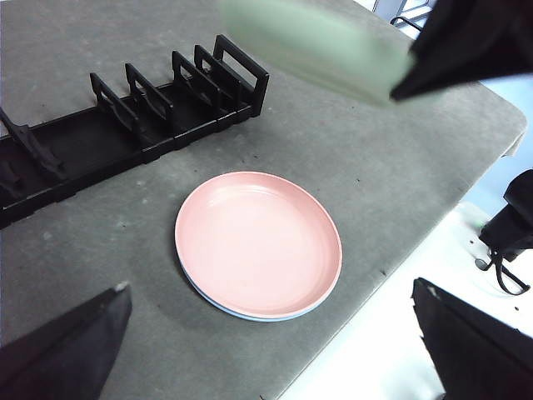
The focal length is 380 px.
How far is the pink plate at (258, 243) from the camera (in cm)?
44.6
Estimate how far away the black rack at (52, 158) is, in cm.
48.4
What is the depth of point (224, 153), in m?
0.570
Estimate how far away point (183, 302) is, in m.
0.415
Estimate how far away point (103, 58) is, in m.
0.640
